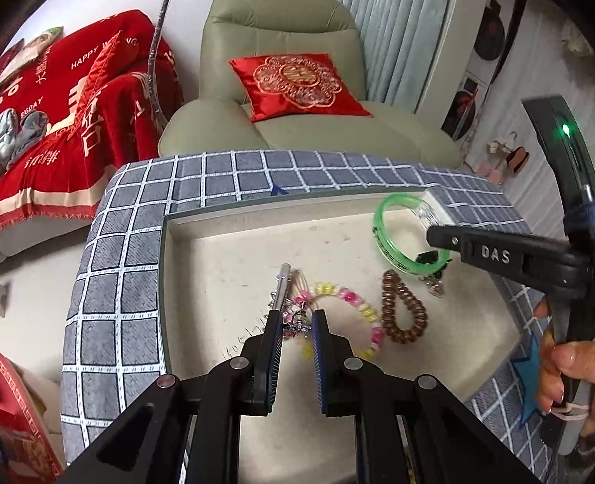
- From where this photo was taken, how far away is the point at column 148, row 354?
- Approx. 13.6 cm
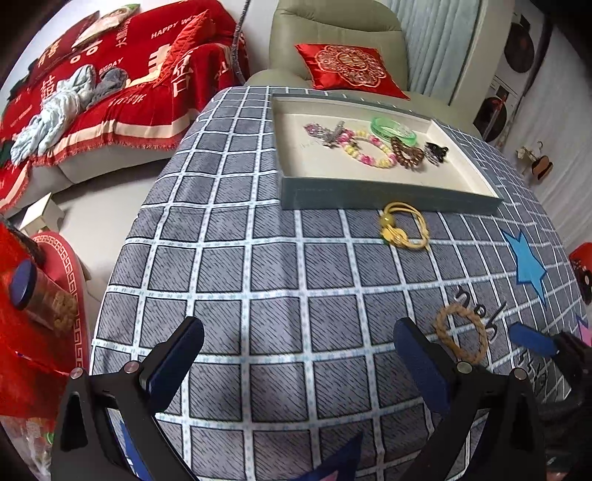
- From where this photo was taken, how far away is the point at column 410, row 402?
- Approx. 11.3 cm
